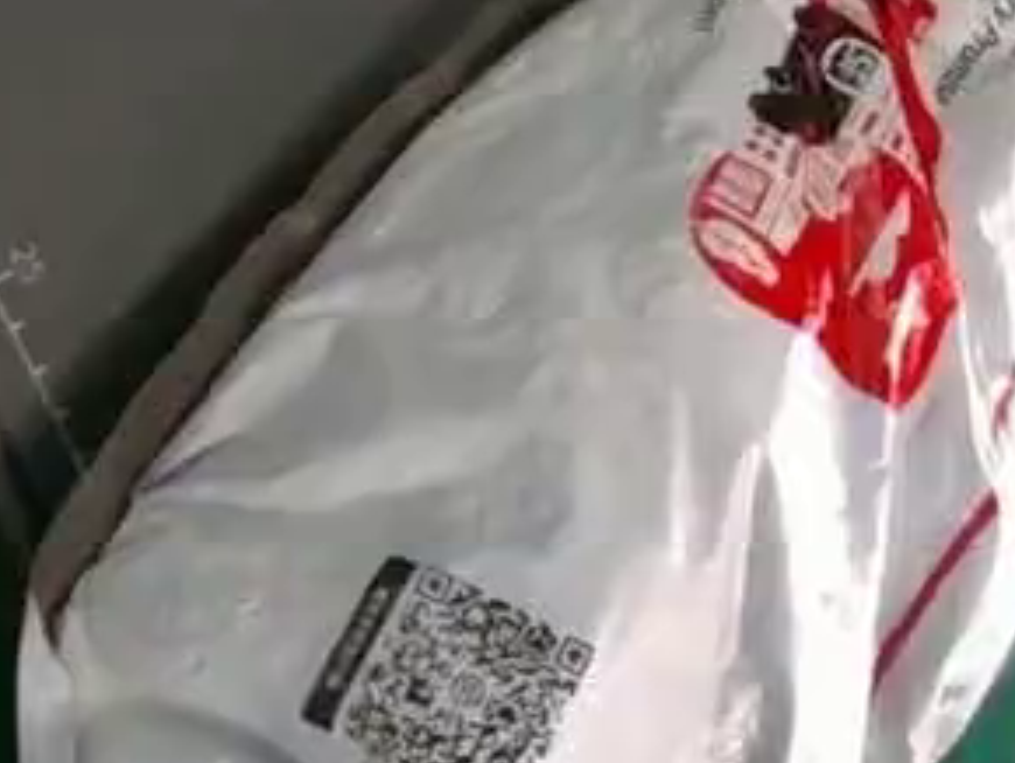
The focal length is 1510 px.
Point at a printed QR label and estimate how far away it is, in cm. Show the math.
Location: (449, 677)
Endpoints: (344, 630), (554, 741)
Size in pixels = sqrt((554 - 344)**2 + (741 - 630)**2) = 238 px
Real size ~ 4.0 cm
Distance = focal length * real size / size in pixels = 1510 * 4.0 / 238 = 25.4 cm
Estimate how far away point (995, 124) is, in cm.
37.2
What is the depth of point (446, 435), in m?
0.275
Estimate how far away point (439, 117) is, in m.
0.326
